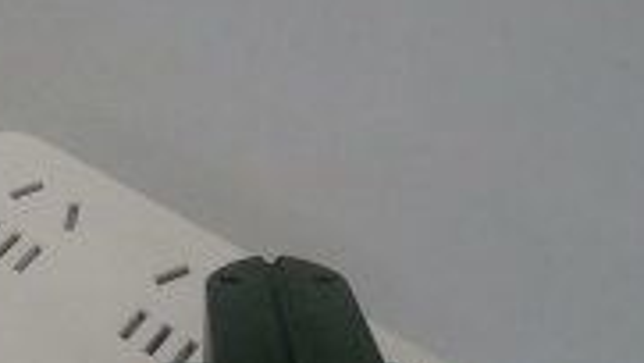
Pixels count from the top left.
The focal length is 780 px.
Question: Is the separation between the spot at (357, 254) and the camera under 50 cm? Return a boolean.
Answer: true

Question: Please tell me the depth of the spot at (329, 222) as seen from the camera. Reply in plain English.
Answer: 21.7 cm.

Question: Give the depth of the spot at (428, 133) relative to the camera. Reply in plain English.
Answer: Maybe 24.3 cm.

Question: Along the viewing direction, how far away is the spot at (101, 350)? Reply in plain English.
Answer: Close to 15.0 cm.

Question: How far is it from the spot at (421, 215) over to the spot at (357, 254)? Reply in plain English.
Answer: approx 2.3 cm

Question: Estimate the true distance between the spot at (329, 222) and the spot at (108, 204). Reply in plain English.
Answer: Just about 6.7 cm.

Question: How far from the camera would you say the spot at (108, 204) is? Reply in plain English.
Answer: I'd say 17.4 cm.

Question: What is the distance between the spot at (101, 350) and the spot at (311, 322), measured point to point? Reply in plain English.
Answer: 7.9 cm

